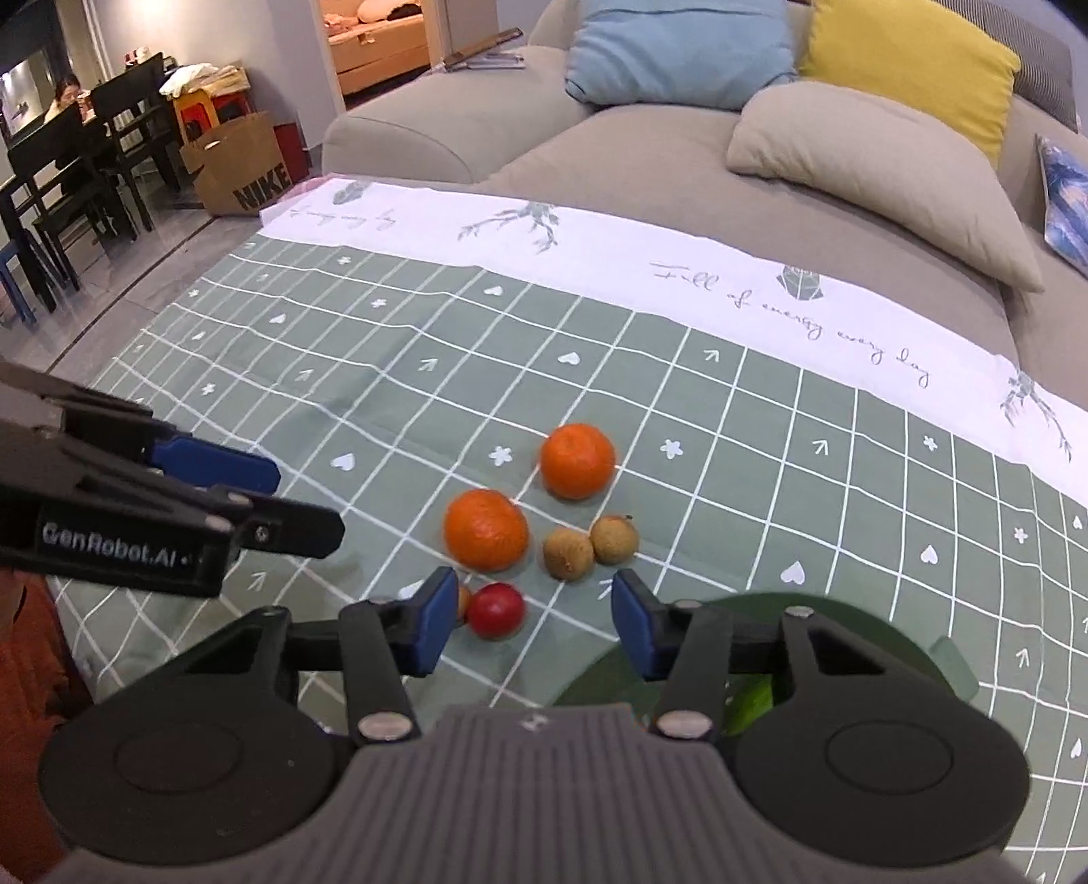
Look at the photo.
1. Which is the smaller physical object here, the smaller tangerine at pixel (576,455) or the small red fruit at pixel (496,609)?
The small red fruit.
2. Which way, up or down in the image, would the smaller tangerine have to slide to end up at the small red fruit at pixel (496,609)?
Down.
